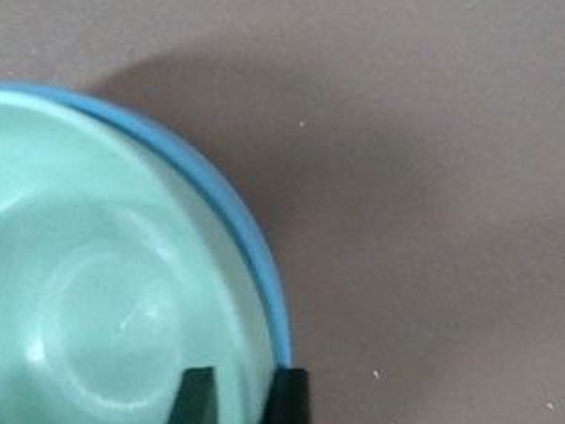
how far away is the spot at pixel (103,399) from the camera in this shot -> 0.210 meters
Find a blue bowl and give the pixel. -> (251,259)
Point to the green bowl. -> (11,314)
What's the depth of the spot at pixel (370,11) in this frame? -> 0.194 meters
